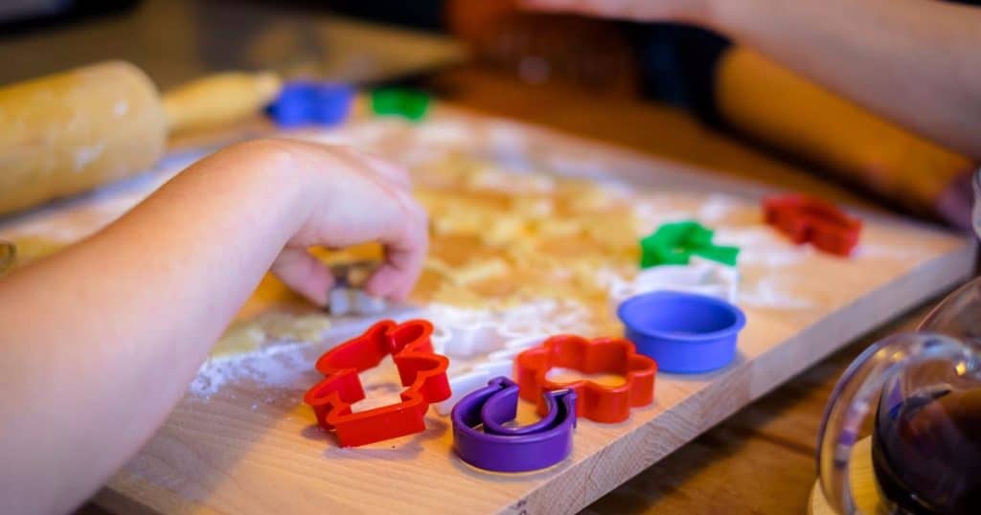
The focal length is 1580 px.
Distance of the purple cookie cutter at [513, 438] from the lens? 27.4 inches
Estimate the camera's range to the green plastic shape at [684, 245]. 36.4 inches
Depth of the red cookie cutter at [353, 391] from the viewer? 30.0 inches
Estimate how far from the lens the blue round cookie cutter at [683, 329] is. 32.4 inches
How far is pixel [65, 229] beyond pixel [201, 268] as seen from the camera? 10.7 inches
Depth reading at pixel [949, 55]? 34.9 inches
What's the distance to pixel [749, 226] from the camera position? 38.1 inches
